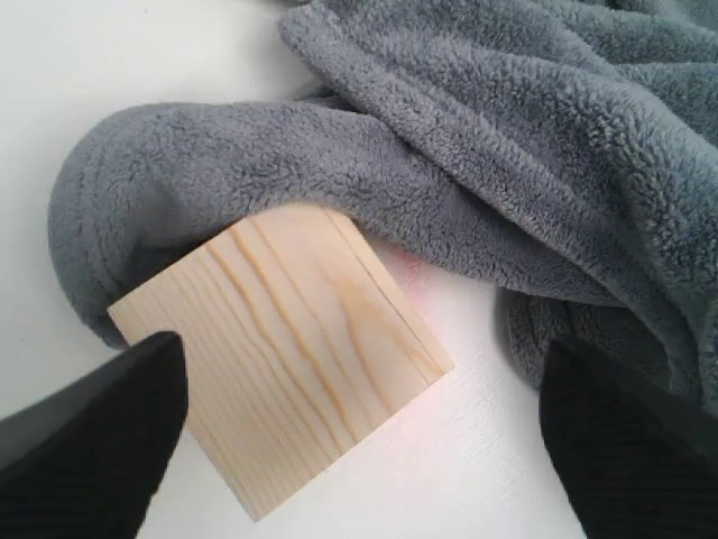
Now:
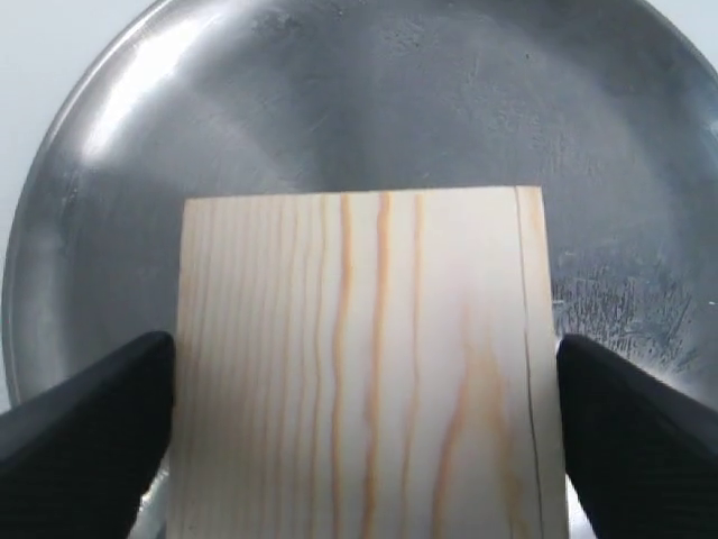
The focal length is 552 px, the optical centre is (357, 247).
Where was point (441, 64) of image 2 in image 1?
out of view
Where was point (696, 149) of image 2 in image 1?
out of view
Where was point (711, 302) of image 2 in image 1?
out of view
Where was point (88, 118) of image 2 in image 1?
out of view
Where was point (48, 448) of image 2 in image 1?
on the gripper
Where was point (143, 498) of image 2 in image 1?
on the gripper
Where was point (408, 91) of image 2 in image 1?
out of view
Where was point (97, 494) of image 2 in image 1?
on the gripper
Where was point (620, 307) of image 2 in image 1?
out of view
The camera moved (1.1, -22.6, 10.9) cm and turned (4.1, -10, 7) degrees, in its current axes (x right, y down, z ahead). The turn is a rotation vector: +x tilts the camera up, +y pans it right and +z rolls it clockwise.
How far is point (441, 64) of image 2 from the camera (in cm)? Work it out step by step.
Same point in image 1: out of view, so can't triangulate
Estimated depth ≈ 20.7 cm
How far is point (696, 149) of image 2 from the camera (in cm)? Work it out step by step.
Same point in image 1: out of view, so can't triangulate
Estimated depth ≈ 18.8 cm
